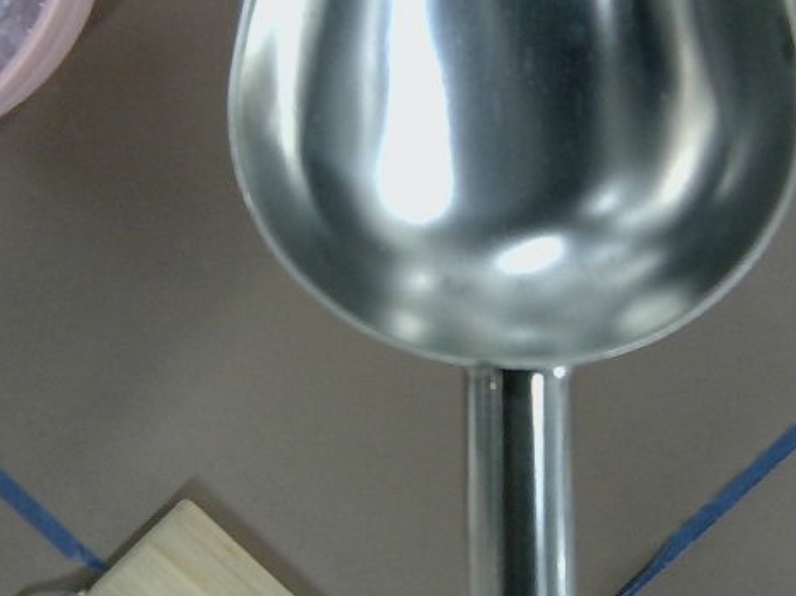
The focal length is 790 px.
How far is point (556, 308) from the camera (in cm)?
13.7
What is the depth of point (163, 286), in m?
0.36
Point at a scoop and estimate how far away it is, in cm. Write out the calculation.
Position in the image: (518, 99)
Edges: (277, 252), (759, 252)
Span in the image = 759 − 277 = 482 px
Physical span ≈ 9.0 cm
Depth = focal length × physical span ÷ span in the image = 790 × 9.0 ÷ 482 = 14.8 cm
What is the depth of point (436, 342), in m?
0.14
